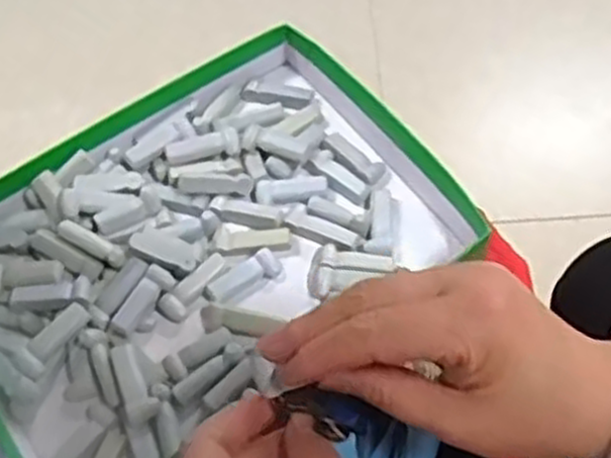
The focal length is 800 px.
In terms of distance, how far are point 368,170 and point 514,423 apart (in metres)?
0.28

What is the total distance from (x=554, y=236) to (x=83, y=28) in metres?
0.79

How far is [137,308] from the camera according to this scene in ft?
1.66

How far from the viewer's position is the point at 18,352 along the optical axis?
0.48 metres

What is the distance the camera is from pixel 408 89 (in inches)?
47.15

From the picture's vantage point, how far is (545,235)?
1.07 m

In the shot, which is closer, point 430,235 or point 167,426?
point 167,426

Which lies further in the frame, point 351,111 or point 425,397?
point 351,111

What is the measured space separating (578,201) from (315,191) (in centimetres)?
65.9

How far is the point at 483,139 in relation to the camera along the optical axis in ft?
3.71

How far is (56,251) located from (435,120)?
747mm

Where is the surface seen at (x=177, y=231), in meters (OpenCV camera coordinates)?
(-0.085, 0.001, 0.531)

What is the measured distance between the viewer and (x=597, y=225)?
107.8 cm

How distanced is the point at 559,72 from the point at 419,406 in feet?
3.28

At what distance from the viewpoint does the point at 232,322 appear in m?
0.50

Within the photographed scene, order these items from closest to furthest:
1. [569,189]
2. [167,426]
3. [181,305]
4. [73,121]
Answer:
1. [167,426]
2. [181,305]
3. [569,189]
4. [73,121]

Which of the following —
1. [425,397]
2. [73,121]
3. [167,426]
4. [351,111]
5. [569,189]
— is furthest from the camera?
[73,121]

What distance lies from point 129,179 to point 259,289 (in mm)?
121

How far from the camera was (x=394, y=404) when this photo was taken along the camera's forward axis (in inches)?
12.31

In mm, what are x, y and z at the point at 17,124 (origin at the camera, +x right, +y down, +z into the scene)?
(-437, -157, 1231)

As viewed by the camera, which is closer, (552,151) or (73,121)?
(552,151)

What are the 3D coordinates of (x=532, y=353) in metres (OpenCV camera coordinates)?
(0.084, 0.046, 0.295)

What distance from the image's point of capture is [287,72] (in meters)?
0.61
